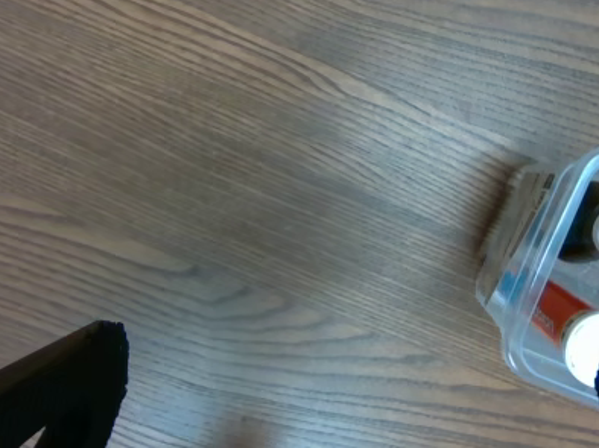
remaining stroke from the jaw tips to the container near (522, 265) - 0.156 m
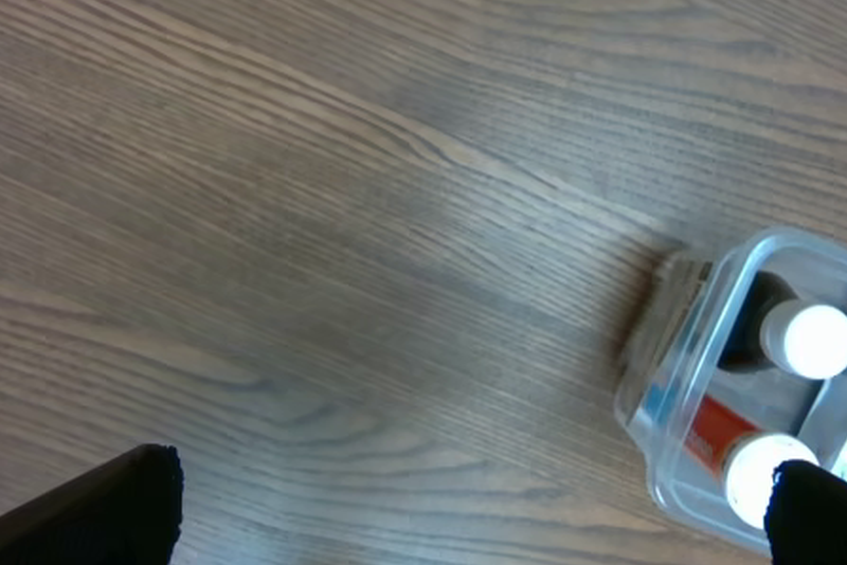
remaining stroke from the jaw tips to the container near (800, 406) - 0.221 m
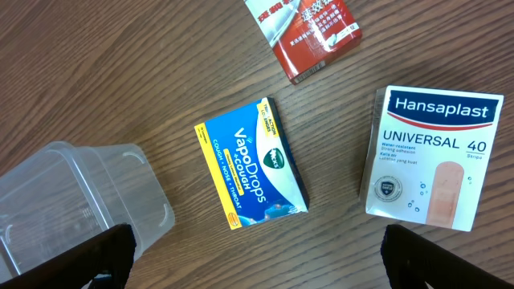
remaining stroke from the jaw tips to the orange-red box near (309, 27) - 0.170 m
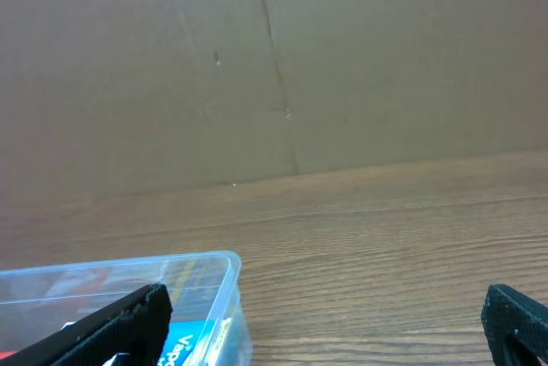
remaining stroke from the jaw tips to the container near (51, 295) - 0.159 m
